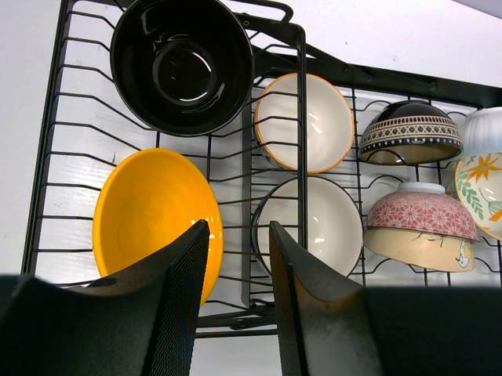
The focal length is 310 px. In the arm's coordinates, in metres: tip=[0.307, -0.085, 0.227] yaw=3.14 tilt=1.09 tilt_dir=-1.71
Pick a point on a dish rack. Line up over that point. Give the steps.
Dish rack: pixel (91, 132)
Spot straight below the gripper: (198, 238)
Error right in the picture ≈ -0.128 m
Error up in the picture ≈ 0.118 m
Picture right, in the arm's axes = (cos(yaw), sin(yaw)) = (cos(3.14), sin(3.14)) = (-1.000, 0.002)
Picture up, in the arm's axes = (-sin(yaw), cos(yaw)) = (-0.002, -1.000)
Move = error right × picture right + error up × picture up = -0.128 × (-1.000, 0.002) + 0.118 × (-0.002, -1.000) = (0.128, -0.118) m
Target = tip + move = (0.307, -0.085) + (0.128, -0.118) = (0.435, -0.203) m
Distance to move = √(0.128² + (-0.118)²) = 0.174 m
Lined up to begin with (within 0.02 m)? 0.174 ≥ 0.02, so no
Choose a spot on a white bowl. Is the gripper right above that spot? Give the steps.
White bowl: pixel (330, 121)
Spot straight below the gripper: (198, 238)
Error right in the picture ≈ 0.138 m
Error up in the picture ≈ 0.133 m
Picture right, in the arm's axes = (cos(yaw), sin(yaw)) = (cos(3.14), sin(3.14)) = (-1.000, 0.002)
Picture up, in the arm's axes = (-sin(yaw), cos(yaw)) = (-0.002, -1.000)
Move = error right × picture right + error up × picture up = 0.138 × (-1.000, 0.002) + 0.133 × (-0.002, -1.000) = (-0.138, -0.133) m
Target = tip + move = (0.307, -0.085) + (-0.138, -0.133) = (0.169, -0.218) m
Distance to move = √((-0.138)² + (-0.133)²) = 0.192 m
Lined up (within 0.02 m)? 0.192 ≥ 0.02, so no
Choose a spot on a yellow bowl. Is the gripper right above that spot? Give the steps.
Yellow bowl: pixel (155, 193)
Spot straight below the gripper: (198, 238)
Error right in the picture ≈ -0.045 m
Error up in the picture ≈ 0.032 m
Picture right, in the arm's axes = (cos(yaw), sin(yaw)) = (cos(3.14), sin(3.14)) = (-1.000, 0.002)
Picture up, in the arm's axes = (-sin(yaw), cos(yaw)) = (-0.002, -1.000)
Move = error right × picture right + error up × picture up = -0.045 × (-1.000, 0.002) + 0.032 × (-0.002, -1.000) = (0.045, -0.032) m
Target = tip + move = (0.307, -0.085) + (0.045, -0.032) = (0.352, -0.117) m
Distance to move = √(0.045² + (-0.032)²) = 0.055 m
Lined up (within 0.02 m)? 0.055 ≥ 0.02, so no
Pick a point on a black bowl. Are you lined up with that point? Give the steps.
Black bowl: pixel (182, 52)
Spot straight below the gripper: (198, 238)
Error right in the picture ≈ -0.031 m
Error up in the picture ≈ 0.165 m
Picture right, in the arm's axes = (cos(yaw), sin(yaw)) = (cos(3.14), sin(3.14)) = (-1.000, 0.002)
Picture up, in the arm's axes = (-sin(yaw), cos(yaw)) = (-0.002, -1.000)
Move = error right × picture right + error up × picture up = -0.031 × (-1.000, 0.002) + 0.165 × (-0.002, -1.000) = (0.031, -0.165) m
Target = tip + move = (0.307, -0.085) + (0.031, -0.165) = (0.338, -0.250) m
Distance to move = √(0.031² + (-0.165)²) = 0.168 m
Lined up (within 0.02 m)? 0.168 ≥ 0.02, so no
